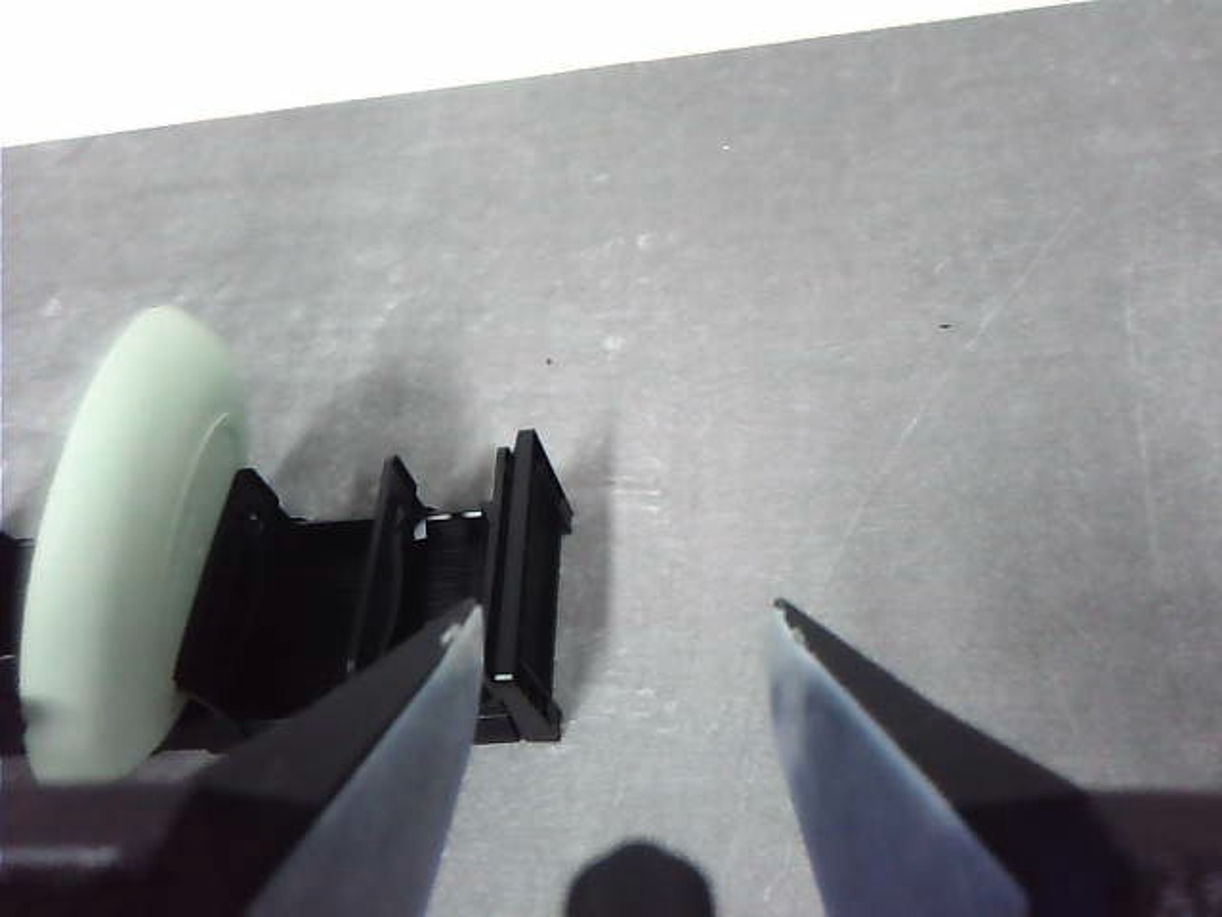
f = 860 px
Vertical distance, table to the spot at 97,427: 190 millimeters.
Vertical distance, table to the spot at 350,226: 0 millimeters.
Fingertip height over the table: 261 millimeters.
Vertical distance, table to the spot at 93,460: 188 millimeters.
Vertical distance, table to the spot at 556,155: 0 millimeters.
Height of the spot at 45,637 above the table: 165 millimeters.
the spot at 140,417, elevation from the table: 182 millimeters.
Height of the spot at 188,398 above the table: 165 millimeters.
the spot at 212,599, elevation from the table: 74 millimeters.
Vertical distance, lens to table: 386 millimeters.
